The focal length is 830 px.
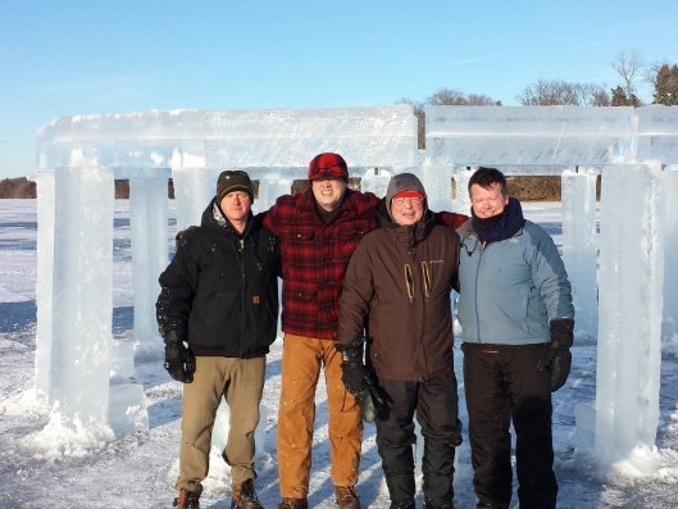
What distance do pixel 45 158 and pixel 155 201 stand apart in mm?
2799

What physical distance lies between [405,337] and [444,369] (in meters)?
0.27

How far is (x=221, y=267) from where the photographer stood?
4.25 m

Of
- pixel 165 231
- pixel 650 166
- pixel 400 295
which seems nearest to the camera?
pixel 400 295

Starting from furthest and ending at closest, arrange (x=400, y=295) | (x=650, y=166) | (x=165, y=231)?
(x=165, y=231) → (x=650, y=166) → (x=400, y=295)

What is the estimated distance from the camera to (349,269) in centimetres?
410

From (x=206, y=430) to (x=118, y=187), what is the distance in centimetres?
6010

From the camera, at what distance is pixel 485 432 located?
4.21 metres

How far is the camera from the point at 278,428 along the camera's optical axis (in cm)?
441

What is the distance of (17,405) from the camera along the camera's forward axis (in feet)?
22.4

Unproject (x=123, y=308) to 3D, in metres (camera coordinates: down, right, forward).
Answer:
(0.81, -3.23, 12.66)

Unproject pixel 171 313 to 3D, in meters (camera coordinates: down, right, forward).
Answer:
(0.30, -0.84, 4.20)

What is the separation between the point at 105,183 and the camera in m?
5.77

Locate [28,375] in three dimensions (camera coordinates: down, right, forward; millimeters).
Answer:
(1164, -2988, 8157)

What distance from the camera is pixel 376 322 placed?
161 inches

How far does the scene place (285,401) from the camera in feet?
14.3

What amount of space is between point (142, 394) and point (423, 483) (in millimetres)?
2812

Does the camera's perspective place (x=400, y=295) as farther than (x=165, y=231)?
No

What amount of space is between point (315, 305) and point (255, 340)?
364mm

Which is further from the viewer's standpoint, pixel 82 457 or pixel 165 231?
pixel 165 231

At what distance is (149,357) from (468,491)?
516cm

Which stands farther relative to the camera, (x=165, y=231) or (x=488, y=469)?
(x=165, y=231)

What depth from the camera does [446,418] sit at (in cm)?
409
